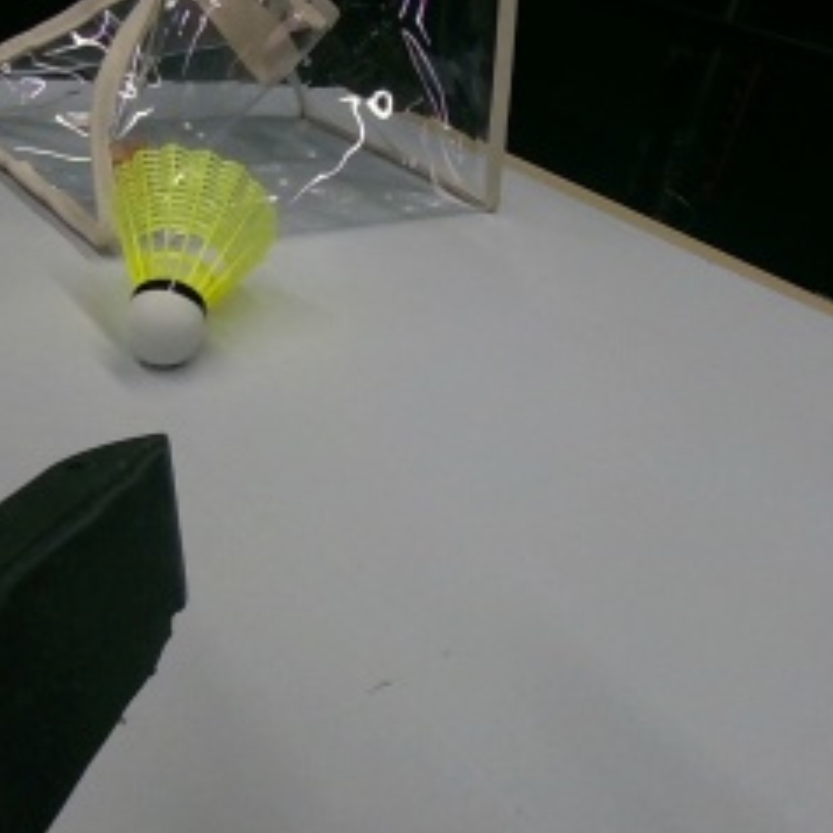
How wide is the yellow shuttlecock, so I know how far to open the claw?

About 5.1 cm across.

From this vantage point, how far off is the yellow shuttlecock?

Maybe 28.8 cm.

